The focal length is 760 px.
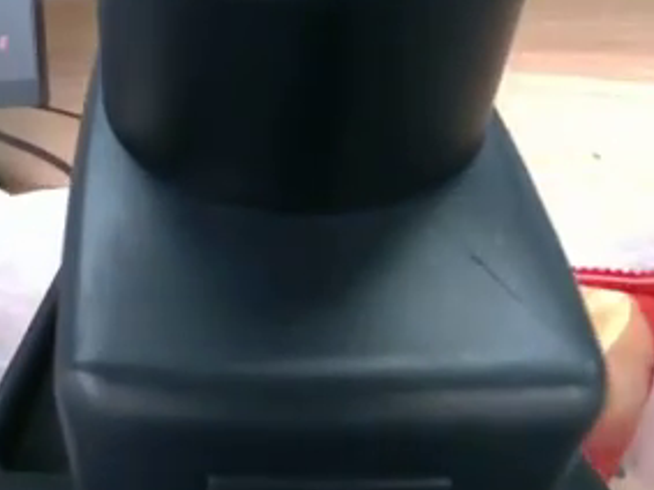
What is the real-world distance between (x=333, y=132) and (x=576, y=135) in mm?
432

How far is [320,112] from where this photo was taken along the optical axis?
55 millimetres

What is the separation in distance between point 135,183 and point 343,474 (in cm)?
2.8

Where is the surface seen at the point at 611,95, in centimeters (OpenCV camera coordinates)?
(15.2, -8.1, 45.0)

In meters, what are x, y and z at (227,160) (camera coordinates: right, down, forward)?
(-0.008, -0.006, 0.057)

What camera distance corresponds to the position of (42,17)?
0.43 meters

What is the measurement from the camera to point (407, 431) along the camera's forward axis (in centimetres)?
5.2

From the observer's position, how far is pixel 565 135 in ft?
1.52

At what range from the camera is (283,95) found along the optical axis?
5.4cm

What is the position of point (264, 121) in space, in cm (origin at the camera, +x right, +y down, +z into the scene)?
(-0.5, -0.9, 5.5)

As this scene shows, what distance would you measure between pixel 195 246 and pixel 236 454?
15 mm

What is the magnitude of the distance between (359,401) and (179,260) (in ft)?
0.05

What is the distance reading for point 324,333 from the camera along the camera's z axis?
0.170 feet

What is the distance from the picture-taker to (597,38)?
0.44 metres

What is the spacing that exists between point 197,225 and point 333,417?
0.058ft

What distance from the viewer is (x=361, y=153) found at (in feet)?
0.19

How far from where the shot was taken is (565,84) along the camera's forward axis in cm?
45.3

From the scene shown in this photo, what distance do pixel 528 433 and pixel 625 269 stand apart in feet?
0.56
